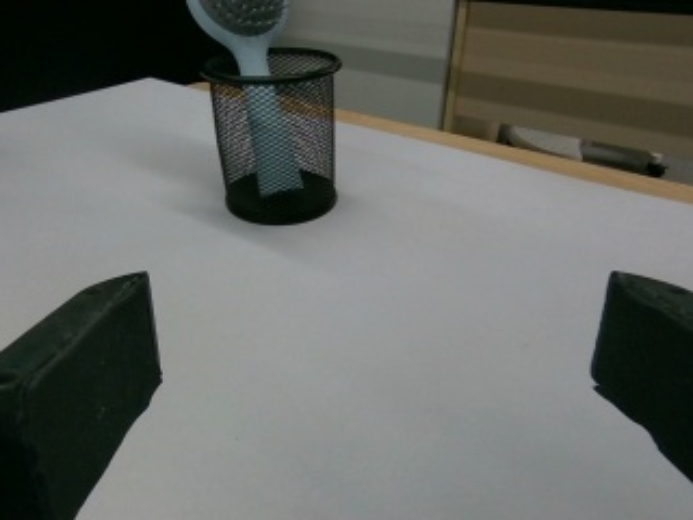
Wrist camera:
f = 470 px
**Which is further into the scene, the brush at (243,27) or point (425,66)? Reply in plain English.**
I'd go with point (425,66).

**What's the 3D distance the cup at (273,135) to the brush at (243,27) (centimetres)? Reply in plain English.**
Looks like 7.8cm.

**What's the camera depth reading for the cup at (273,135) (centimetres)? Reply in plain English.**
About 28.8cm from the camera.

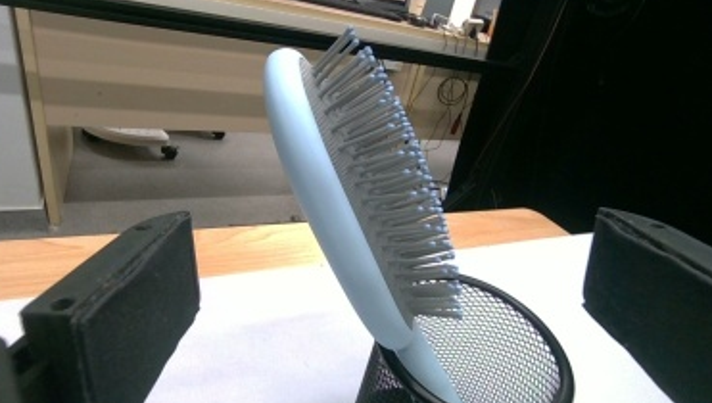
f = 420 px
**Which is further into the scene, the cup at (488,375) or point (569,288)? Reply in plain English.**
I'd go with point (569,288).

**What's the 3D distance the cup at (488,375) to the hairbrush at (344,173) (centimetres)? Reply in plain English.**
Looks like 14.9cm.

**What's the camera depth reading for point (47,156) (centimetres)? Reply in plain English.**
About 114.7cm from the camera.

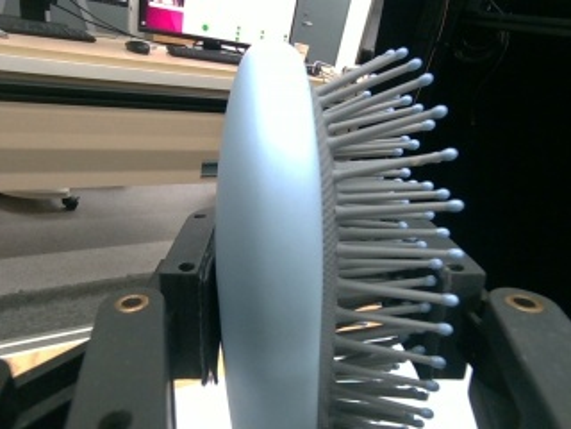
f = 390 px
**Which is further into the scene, the brush at (270,233) or the wooden desk at (47,134)? Reply in plain English.**
I'd go with the wooden desk.

**What's the 3D distance the brush at (270,233) to point (140,258) (centimetres)? Reply in plain English.**
Looks like 152.8cm.

**What's the camera depth reading for point (177,197) (centimetres)? Reply in plain English.**
About 197.3cm from the camera.

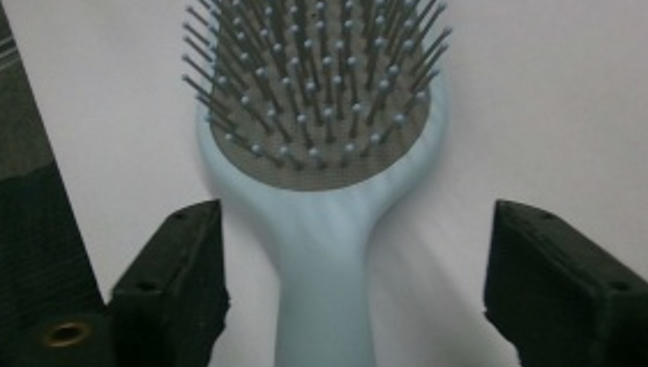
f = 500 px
**What's the 3D distance the hairbrush at (321,160) to point (395,275) (centimetres)? Reply in plain English.**
Looks like 3.6cm.

**What's the camera depth reading for point (275,218) (centimetres)? Reply in plain English.**
About 11.6cm from the camera.

